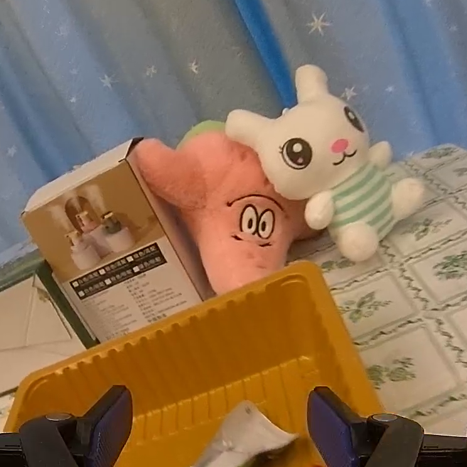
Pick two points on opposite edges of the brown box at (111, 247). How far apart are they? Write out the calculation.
Physical span: about 14.7 cm
Edge pixels: (54, 277), (174, 216)
Span in pixels = sqrt((174 - 54)^2 + (277 - 216)^2) = 135 px
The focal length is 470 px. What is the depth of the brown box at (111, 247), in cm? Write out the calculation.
Depth = focal length * physical span / span in pixels = 470 * 14.7 / 135 = 51.2 cm
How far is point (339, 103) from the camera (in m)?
0.423
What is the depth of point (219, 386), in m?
0.371
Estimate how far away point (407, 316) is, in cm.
34.8
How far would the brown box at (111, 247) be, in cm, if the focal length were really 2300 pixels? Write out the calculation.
Depth = focal length * physical span / span in pixels = 2300 * 14.7 / 135 = 250.4 cm
